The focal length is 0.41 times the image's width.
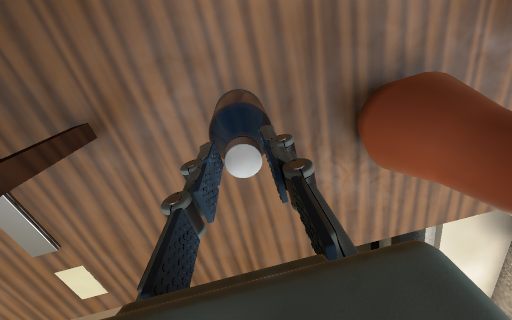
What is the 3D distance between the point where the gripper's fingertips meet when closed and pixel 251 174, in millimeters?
22

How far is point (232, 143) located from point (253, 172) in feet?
0.10

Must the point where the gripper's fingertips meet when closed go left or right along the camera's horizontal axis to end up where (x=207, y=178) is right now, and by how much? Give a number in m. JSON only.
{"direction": "left", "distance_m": 0.019}

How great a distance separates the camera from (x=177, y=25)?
269 millimetres

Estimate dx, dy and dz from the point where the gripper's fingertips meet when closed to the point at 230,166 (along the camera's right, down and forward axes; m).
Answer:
(-0.009, 0.007, 0.010)

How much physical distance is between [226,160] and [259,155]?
0.089 feet

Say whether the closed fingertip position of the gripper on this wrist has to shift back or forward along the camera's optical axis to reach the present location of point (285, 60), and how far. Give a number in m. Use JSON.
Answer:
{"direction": "forward", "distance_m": 0.126}

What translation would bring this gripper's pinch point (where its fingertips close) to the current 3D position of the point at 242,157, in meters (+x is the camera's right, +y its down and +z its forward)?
(0.001, 0.000, 0.007)

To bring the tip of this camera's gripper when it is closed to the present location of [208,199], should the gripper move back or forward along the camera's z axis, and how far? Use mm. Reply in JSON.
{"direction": "back", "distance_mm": 40}

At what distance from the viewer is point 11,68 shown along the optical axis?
27.5 centimetres

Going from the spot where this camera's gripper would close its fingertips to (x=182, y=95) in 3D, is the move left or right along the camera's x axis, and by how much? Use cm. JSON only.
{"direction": "left", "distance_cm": 9.1}

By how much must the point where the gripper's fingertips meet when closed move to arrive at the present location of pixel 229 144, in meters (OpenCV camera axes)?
(-0.010, -0.011, 0.014)

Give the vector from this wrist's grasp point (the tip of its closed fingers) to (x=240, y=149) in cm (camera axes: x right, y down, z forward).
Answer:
(0.0, -0.7, 0.4)

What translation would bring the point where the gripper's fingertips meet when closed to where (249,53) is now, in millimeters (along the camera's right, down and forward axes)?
(3, -139, 119)

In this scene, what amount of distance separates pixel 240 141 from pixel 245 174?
2.8 cm

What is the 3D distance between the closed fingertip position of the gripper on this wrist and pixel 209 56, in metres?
0.18

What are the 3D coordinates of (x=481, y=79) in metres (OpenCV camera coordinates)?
(0.339, -0.121, 0.329)

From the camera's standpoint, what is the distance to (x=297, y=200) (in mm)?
98

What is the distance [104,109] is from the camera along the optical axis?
30.5cm

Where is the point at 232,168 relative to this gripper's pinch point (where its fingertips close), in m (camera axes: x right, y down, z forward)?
(-0.008, 0.009, 0.011)
